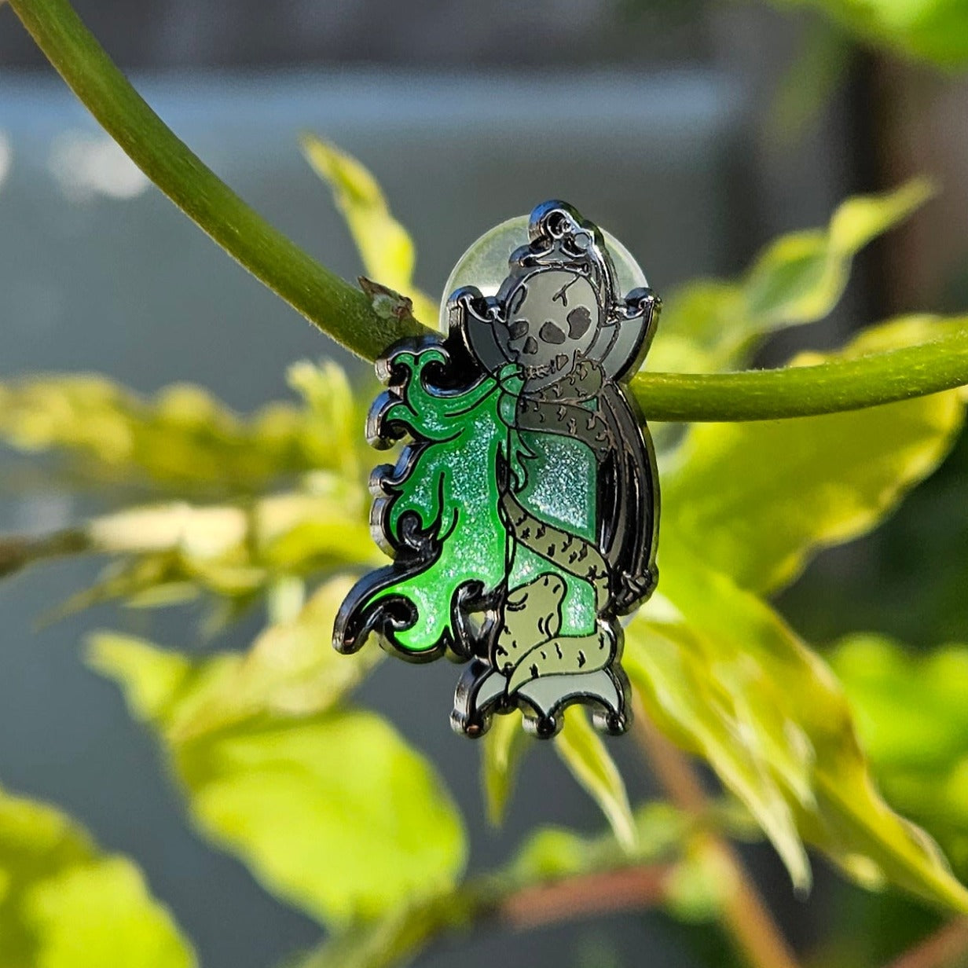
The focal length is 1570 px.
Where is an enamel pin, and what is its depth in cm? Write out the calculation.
Position in the image: (518, 484)
Edges: (480, 732), (554, 201)
Size in the image = sqrt((554 - 480)^2 + (732 - 201)^2) = 536 px
True size: about 2.8 cm
Distance = focal length * true size / size in the image = 1570 * 2.8 / 536 = 8.2 cm
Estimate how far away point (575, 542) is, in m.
0.083
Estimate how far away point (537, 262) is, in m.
0.081
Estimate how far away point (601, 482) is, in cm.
8.3
